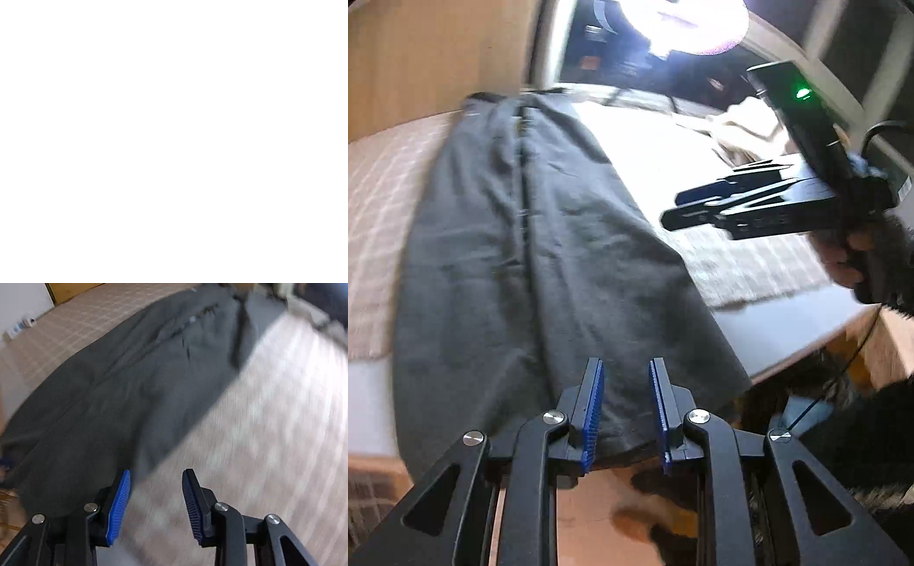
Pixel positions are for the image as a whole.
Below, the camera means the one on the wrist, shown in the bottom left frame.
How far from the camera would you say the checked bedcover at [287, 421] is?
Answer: 17.9cm
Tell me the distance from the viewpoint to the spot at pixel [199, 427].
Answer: 18.2cm
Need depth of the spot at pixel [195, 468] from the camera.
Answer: 16.3cm
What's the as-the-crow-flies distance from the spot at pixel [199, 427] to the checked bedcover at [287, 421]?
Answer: 10.4cm
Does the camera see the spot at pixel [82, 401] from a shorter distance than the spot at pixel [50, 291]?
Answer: yes
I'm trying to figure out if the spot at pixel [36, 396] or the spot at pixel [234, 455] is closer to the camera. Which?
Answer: the spot at pixel [234, 455]
